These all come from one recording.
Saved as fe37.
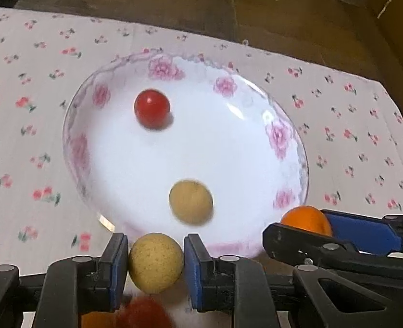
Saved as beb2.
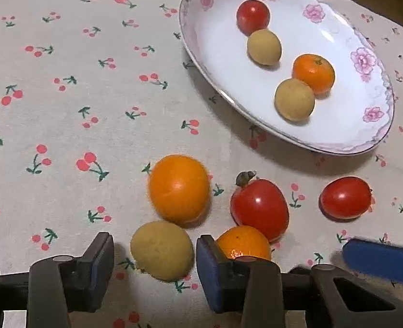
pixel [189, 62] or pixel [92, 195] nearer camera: pixel [92, 195]
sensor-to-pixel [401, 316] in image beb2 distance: 6.8 cm
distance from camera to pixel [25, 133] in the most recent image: 19.0 cm
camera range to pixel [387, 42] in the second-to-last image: 99.5 cm
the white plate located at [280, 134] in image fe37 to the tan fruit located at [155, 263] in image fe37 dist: 19.1 cm
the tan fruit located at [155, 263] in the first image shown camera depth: 14.3 cm
